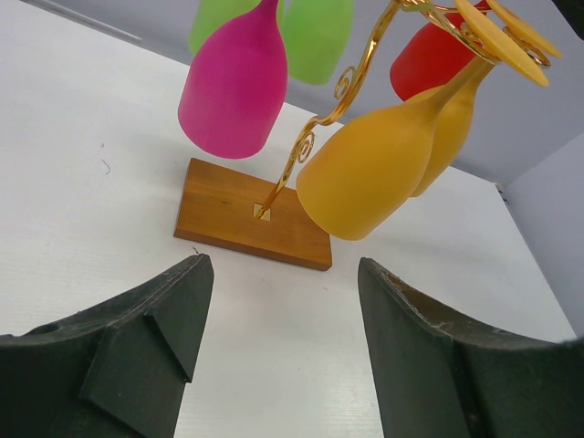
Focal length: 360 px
The surface at x=222, y=196 is farther from the camera than the surface at x=392, y=403 by 0.376 m.
The surface at x=184, y=292 is farther from the camera than the surface at x=155, y=324 by 0.023 m.
The surface at x=256, y=403 is farther from the camera than the surface at x=179, y=343 by 0.255 m.
Looking through the camera, the surface at x=211, y=51 is about 0.249 m away.
The vector from the surface at x=184, y=292 to the surface at x=256, y=403 has a length of 0.299 m.
